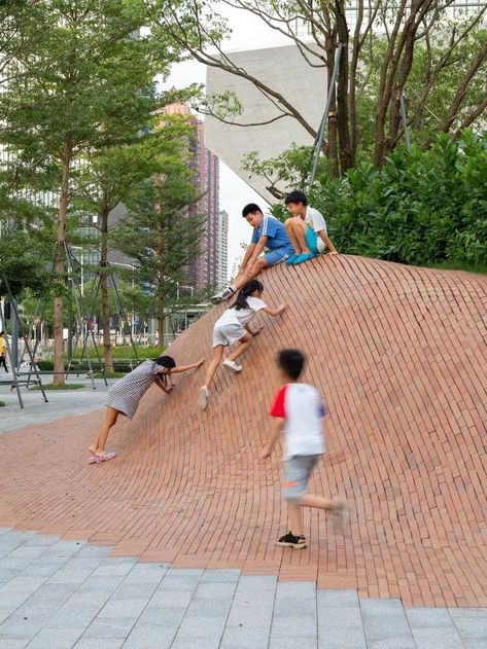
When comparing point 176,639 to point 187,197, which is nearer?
point 176,639

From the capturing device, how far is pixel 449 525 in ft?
22.2

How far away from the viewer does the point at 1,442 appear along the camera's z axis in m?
12.7

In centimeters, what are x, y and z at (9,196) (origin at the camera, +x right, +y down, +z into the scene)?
(-661, -361, 2623)

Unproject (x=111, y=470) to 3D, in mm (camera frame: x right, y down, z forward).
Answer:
(-1376, 1527, 9688)

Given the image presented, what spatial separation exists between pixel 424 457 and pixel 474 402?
29.0 inches

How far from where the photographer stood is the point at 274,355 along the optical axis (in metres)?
9.88

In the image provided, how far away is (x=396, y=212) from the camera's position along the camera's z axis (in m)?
12.0

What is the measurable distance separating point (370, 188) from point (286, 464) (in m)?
7.50

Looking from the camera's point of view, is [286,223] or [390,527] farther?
[286,223]

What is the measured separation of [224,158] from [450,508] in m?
44.6

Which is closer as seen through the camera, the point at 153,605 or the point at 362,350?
the point at 153,605

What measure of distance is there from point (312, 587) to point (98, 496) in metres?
3.57

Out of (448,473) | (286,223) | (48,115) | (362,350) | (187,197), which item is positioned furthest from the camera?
(187,197)

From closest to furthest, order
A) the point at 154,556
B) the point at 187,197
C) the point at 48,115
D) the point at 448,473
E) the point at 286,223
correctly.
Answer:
the point at 154,556 → the point at 448,473 → the point at 286,223 → the point at 48,115 → the point at 187,197

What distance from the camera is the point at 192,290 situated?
64625 mm

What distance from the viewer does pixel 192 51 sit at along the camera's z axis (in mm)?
20359

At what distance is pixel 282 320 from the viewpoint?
33.8ft

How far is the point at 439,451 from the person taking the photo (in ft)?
25.1

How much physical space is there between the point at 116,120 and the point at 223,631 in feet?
78.1

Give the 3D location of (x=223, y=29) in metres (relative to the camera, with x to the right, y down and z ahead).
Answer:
(-0.44, -6.63, 20.83)

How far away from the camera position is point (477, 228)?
10586 millimetres

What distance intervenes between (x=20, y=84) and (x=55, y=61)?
17.2 feet
